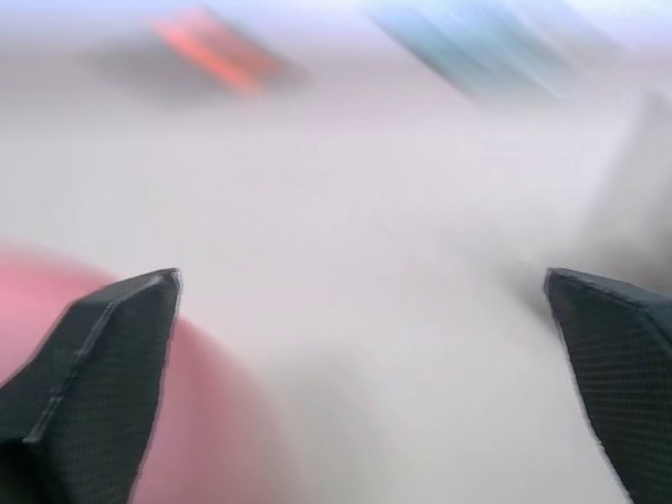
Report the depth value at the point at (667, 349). ~6.9 centimeters
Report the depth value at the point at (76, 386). ~6.1 centimeters
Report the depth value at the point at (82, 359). ~6.3 centimeters
